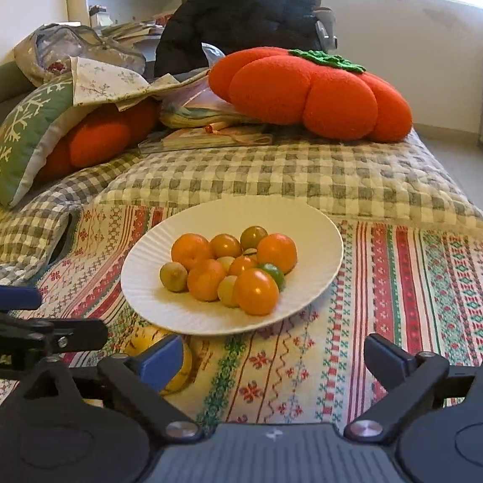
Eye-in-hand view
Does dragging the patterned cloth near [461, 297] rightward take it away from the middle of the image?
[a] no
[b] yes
[b]
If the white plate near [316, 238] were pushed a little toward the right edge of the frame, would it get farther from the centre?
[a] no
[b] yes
[b]
